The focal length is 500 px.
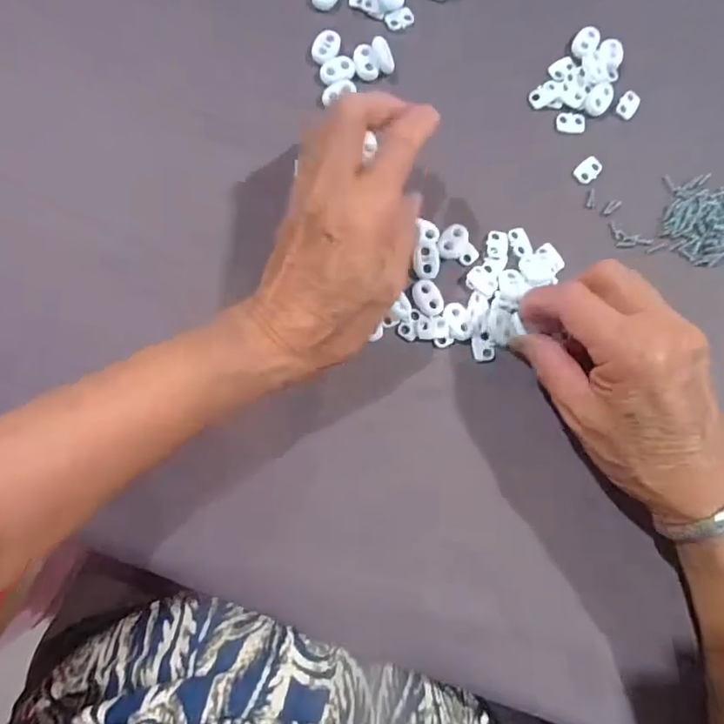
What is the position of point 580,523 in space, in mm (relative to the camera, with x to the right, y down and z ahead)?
(130, 96, 295)

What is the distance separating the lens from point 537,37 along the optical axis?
1.087 feet

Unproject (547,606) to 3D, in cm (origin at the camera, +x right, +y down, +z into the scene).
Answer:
(10.1, 13.3, 26.9)

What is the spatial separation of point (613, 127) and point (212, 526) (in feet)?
1.15

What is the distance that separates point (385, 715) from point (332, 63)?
0.37 meters

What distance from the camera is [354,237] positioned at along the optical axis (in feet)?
0.74

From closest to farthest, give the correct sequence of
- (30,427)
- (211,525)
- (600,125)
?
(30,427) → (211,525) → (600,125)

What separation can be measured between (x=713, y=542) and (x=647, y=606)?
0.09 meters

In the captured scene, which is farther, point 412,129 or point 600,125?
point 600,125

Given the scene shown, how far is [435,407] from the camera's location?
0.28m

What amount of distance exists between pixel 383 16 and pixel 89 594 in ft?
1.40

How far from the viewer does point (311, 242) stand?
234 millimetres

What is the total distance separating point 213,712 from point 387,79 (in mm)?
369

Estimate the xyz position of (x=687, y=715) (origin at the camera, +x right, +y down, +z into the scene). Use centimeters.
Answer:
(18.6, 20.2, 28.3)

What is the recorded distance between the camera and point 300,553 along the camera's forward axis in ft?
0.92

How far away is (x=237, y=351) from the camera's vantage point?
230 millimetres

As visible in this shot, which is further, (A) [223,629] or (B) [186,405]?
(A) [223,629]

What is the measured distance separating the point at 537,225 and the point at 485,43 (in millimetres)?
130

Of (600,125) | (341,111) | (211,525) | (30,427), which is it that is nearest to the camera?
(30,427)

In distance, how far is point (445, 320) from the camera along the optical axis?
28.7 cm

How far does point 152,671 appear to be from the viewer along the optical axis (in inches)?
10.50

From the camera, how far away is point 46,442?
0.20m

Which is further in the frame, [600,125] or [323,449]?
[600,125]
